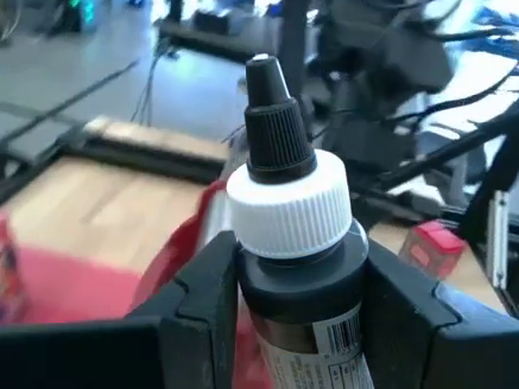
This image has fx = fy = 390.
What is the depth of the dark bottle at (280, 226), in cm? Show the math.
Real size ≈ 2.6 cm
Edge pixels: (234, 232), (352, 217)
Size in pixels = √((352 − 234)² + (232 − 217)²) = 119 px
Distance from the camera = focal length × real size / size in pixels = 390 × 2.6 / 119 = 8.5 cm
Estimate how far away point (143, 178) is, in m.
0.642
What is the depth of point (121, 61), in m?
3.707
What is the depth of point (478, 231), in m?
0.649
